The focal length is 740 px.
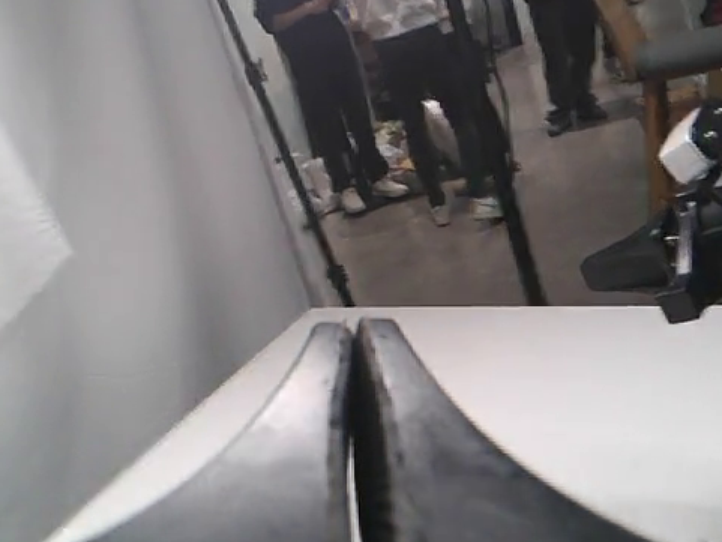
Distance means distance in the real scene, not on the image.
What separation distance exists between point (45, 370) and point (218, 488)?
1.08m

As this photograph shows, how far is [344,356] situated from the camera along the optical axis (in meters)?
0.10

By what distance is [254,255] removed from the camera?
1296mm

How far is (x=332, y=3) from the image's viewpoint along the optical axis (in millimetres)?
3132

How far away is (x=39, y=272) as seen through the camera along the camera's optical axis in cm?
103.4

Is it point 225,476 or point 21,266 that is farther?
point 21,266

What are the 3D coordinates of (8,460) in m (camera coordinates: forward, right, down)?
(1.020, -0.474, 0.252)

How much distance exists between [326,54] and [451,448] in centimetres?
336.6

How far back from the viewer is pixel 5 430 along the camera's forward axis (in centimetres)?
101.1

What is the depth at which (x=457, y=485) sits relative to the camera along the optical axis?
72 millimetres

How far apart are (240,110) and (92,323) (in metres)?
0.43

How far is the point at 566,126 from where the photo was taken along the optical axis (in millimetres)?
3803

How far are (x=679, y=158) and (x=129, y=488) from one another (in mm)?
682

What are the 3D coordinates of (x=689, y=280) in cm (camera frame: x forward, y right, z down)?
(38.6, 16.8, 0.4)

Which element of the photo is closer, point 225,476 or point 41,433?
point 225,476

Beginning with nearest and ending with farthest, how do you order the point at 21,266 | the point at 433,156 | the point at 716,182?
the point at 716,182
the point at 21,266
the point at 433,156

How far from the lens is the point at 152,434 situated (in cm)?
117.3

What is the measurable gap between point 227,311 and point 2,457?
0.40 metres

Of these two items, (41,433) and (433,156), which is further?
(433,156)

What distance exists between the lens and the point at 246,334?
130.2 cm

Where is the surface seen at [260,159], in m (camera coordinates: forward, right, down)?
(1.283, -0.177, -0.195)

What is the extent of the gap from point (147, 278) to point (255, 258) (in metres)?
0.21

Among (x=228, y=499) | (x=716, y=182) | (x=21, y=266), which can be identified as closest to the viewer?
(x=228, y=499)
